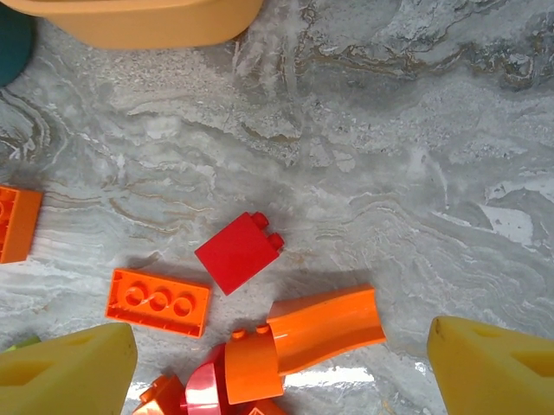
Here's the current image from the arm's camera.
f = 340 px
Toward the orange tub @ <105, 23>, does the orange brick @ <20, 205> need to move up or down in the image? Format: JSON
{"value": "up"}
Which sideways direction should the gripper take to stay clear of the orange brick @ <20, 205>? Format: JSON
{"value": "right"}
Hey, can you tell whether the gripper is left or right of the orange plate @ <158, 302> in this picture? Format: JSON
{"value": "right"}
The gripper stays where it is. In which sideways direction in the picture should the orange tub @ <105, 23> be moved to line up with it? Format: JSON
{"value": "right"}
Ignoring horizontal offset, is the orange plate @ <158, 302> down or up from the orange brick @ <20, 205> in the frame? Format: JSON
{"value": "down"}
